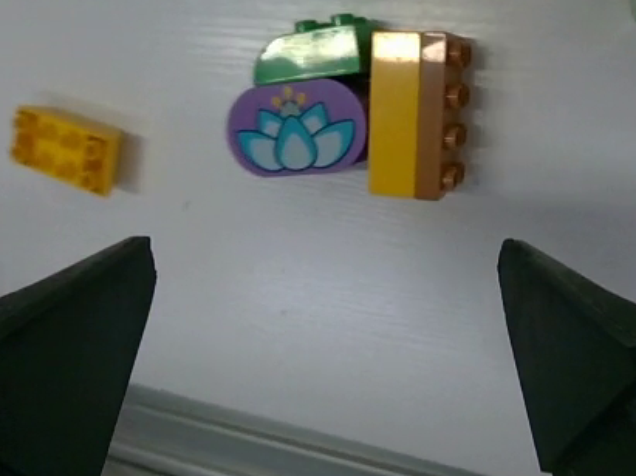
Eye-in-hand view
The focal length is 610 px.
To slide the yellow brick at pixel (393, 104) away from the yellow lego at pixel (71, 149), which way should I push it, right or left, from the camera's view?
Right
Which direction, left or right, would the yellow lego at pixel (71, 149) need to go to end up on the other side of the yellow brick at pixel (393, 104) as seen by the camera?
Right
